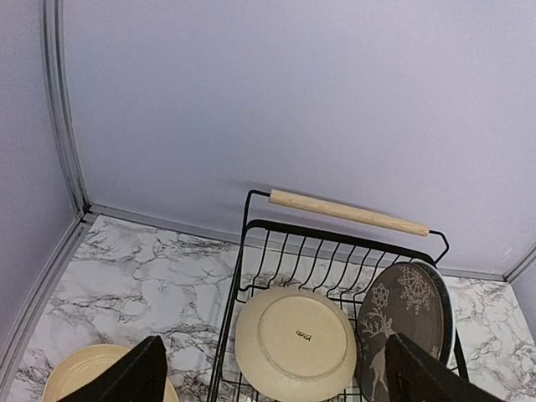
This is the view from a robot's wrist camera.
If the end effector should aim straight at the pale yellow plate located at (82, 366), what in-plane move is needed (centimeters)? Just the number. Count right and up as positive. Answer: (-27.9, -24.8)
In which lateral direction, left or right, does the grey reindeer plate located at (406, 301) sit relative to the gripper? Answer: right
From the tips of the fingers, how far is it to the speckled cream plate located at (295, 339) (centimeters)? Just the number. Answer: 31.4
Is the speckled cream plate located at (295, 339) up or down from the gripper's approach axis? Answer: down
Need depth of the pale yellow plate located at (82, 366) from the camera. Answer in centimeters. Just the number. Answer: 30.2
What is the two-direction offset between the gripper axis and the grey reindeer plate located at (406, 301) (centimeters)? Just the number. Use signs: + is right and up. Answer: (18.4, -17.6)
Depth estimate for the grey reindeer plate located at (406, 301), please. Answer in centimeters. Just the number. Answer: 35.0
